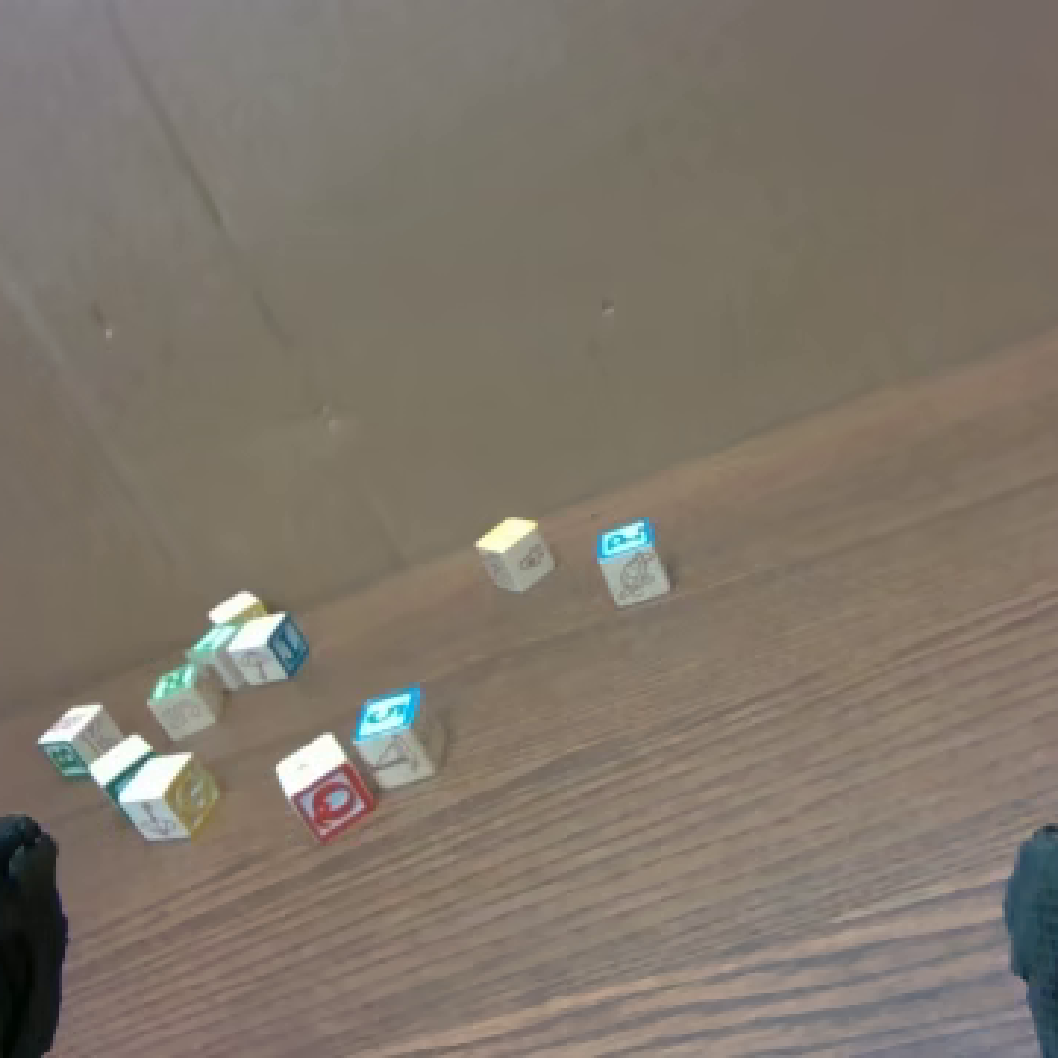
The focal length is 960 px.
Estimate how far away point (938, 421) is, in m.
0.53
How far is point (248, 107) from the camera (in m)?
0.53
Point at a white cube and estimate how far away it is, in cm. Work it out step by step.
Position in the image: (630, 542)
Edge pixels: (619, 526), (644, 601)
Apparent span = √((644 - 619)² + (601 - 526)²) = 79 px
Real span ≈ 4.1 cm
Depth = focal length · real span / apparent span = 960 · 4.1 / 79 = 49.8 cm
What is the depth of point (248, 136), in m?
0.54
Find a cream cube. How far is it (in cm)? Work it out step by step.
Position in the image: (395, 736)
Edge pixels: (376, 697), (418, 781)
Apparent span = √((418 - 376)² + (781 - 697)²) = 94 px
Real span ≈ 4.3 cm
Depth = focal length · real span / apparent span = 960 · 4.3 / 94 = 43.9 cm
